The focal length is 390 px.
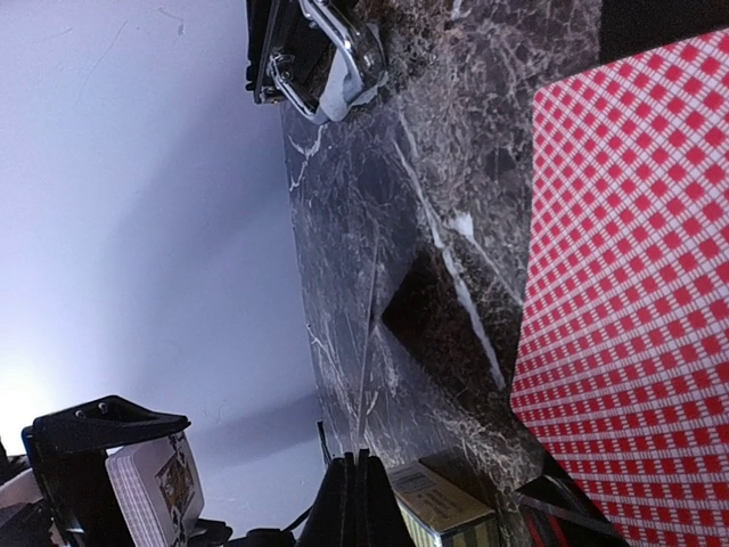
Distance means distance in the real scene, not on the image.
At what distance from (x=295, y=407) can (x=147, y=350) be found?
0.727ft

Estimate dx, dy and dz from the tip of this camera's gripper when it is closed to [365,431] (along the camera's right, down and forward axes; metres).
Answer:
(0.007, 0.055, 0.158)

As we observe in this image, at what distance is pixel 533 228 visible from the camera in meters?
0.063

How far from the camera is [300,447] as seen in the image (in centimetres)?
55.3

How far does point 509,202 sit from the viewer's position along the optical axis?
0.075 m

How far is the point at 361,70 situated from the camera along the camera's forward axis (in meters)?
0.113

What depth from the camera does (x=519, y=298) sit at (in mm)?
77

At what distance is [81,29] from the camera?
13.37 inches

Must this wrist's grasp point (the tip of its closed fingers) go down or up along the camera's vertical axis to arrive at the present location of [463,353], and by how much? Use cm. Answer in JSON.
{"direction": "up", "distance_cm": 3.0}

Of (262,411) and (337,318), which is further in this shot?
(262,411)

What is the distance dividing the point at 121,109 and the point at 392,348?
1.425 ft

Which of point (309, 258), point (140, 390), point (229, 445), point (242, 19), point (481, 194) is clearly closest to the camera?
point (481, 194)

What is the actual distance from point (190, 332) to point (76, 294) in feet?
0.537

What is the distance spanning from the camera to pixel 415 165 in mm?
115

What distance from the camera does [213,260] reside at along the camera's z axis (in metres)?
0.458

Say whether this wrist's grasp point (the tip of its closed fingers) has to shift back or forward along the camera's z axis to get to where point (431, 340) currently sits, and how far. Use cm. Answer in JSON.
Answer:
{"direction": "forward", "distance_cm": 3.2}

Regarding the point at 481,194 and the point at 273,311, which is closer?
the point at 481,194

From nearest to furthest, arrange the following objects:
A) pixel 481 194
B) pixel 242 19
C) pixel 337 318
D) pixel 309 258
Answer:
pixel 481 194 < pixel 337 318 < pixel 309 258 < pixel 242 19

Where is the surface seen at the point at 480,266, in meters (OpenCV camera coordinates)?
(0.030, -0.002, 0.091)

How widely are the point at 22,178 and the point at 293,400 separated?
0.482m

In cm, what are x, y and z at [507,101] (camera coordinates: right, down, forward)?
(3.0, -3.4, 6.8)

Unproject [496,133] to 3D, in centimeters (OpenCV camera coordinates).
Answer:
(3.0, -2.9, 7.5)

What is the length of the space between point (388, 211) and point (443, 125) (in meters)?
0.052

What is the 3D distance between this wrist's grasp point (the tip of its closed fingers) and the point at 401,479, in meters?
0.056

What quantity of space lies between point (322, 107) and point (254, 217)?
12.37 inches

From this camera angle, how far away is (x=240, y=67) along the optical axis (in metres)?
0.413

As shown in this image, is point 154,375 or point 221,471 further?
point 221,471
